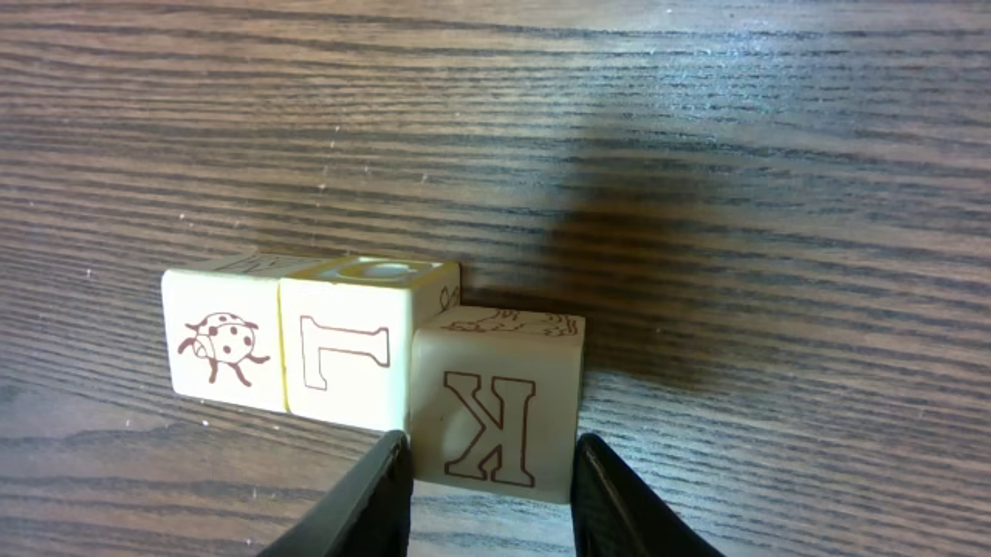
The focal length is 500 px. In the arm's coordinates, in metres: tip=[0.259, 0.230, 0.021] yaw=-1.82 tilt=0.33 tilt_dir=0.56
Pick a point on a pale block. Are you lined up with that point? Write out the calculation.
Pale block: pixel (219, 293)
Going straight down, the gripper lands at: (490, 460)
Gap right in the picture: about -0.060 m
Gap up in the picture: about 0.028 m
Picture right, in the arm's axes = (cos(yaw), sin(yaw)) = (cos(-1.82), sin(-1.82)) = (-0.247, -0.969)
Picture up, in the arm's axes = (-sin(yaw), cos(yaw)) = (0.969, -0.247)
Move = gap right * picture right + gap up * picture up = -0.060 * (-0.247, -0.969) + 0.028 * (0.969, -0.247) = (0.042, 0.051) m
New position = tip + move = (0.259, 0.230) + (0.042, 0.051) = (0.301, 0.281) m
Distance to move = sqrt(0.042^2 + 0.051^2) = 0.066 m
Lined up (within 0.02 m)? 0.066 >= 0.02, so no
